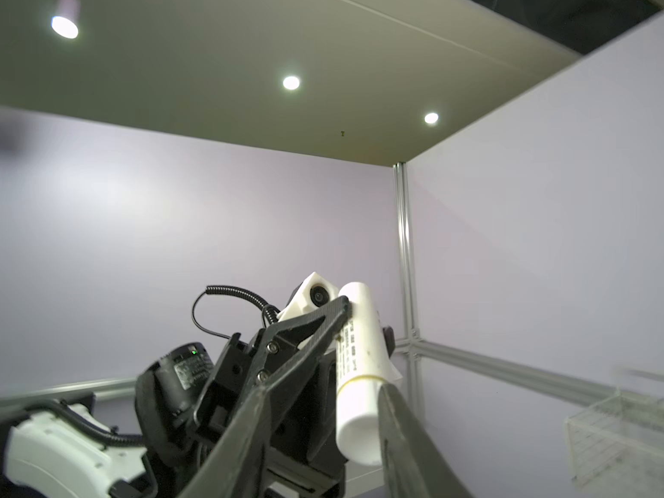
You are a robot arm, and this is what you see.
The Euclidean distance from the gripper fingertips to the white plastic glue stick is 3.1 cm.
